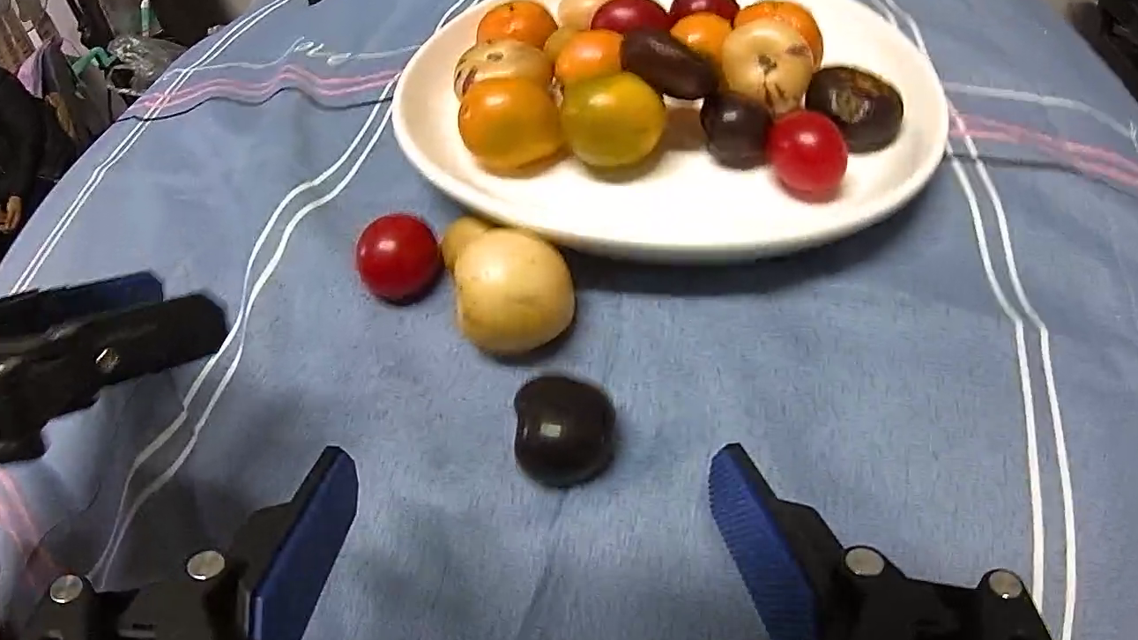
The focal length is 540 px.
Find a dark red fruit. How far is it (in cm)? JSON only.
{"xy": [399, 257], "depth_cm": 18.6}
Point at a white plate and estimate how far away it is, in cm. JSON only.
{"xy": [688, 210], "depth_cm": 19.2}
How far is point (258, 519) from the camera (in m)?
0.081
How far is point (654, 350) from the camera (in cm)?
16.2
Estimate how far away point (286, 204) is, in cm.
23.5
